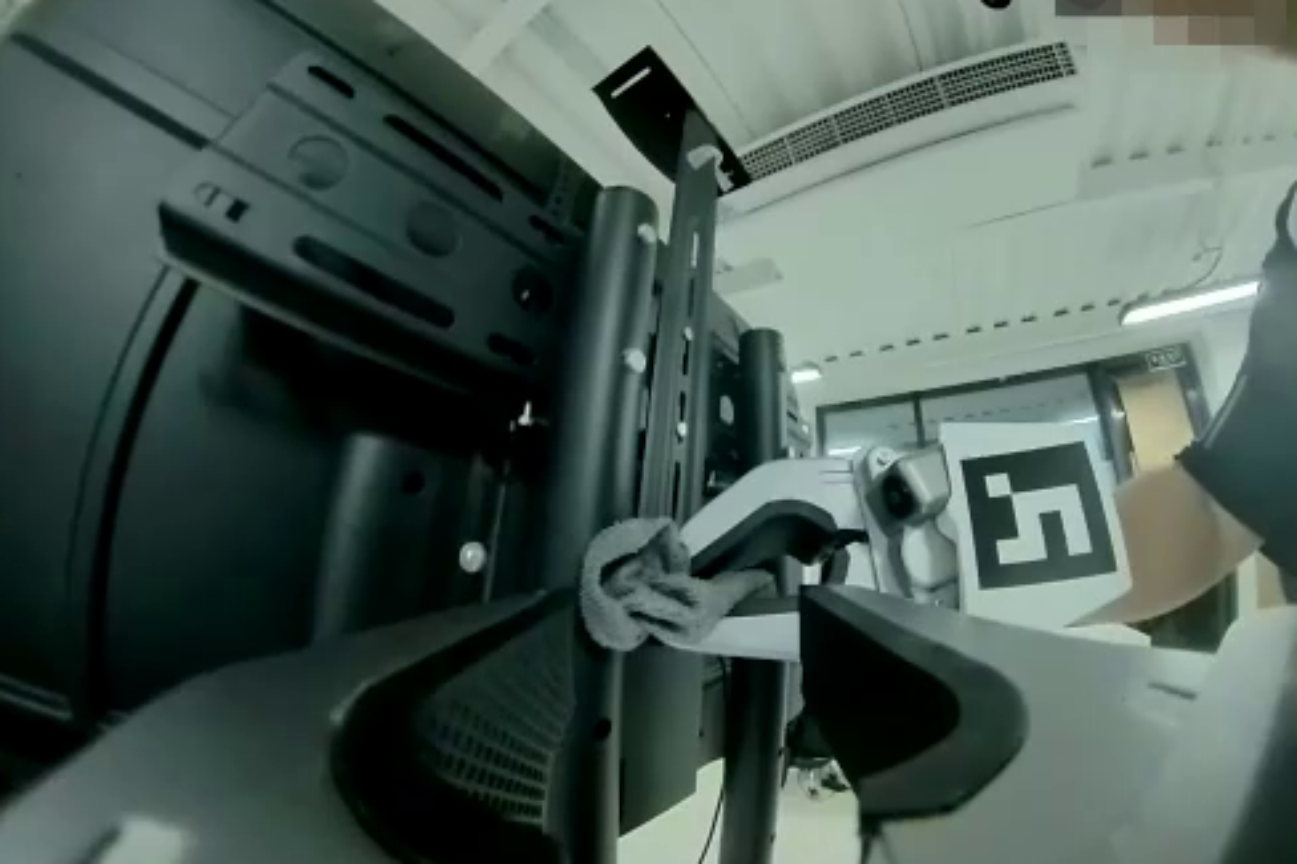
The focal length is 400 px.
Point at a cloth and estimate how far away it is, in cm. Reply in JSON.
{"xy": [633, 594], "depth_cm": 14.5}
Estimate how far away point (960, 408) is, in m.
3.294
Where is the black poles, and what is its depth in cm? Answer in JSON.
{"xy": [612, 389], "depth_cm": 20.6}
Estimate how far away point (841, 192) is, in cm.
147.6
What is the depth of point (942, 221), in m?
1.546
